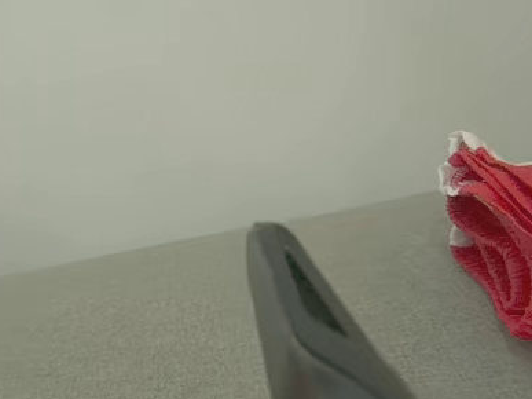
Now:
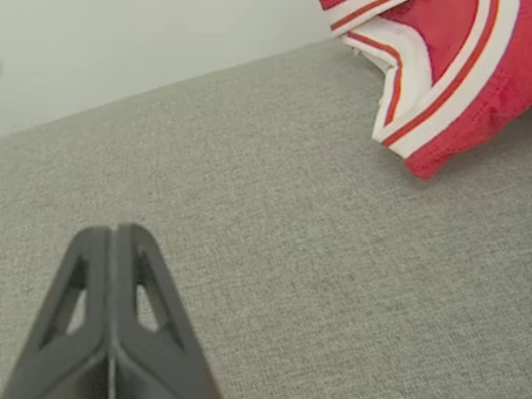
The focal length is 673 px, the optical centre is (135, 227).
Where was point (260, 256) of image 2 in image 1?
out of view
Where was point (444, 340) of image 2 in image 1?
out of view
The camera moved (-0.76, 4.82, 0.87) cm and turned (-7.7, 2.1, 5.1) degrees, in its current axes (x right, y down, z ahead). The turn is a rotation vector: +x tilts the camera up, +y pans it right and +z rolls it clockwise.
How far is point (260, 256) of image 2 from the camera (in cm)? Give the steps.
Match in image 1: out of view, so can't triangulate
Depth ≈ 28.1 cm
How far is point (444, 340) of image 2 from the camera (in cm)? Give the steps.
Match in image 1: out of view, so can't triangulate
Depth ≈ 22.4 cm
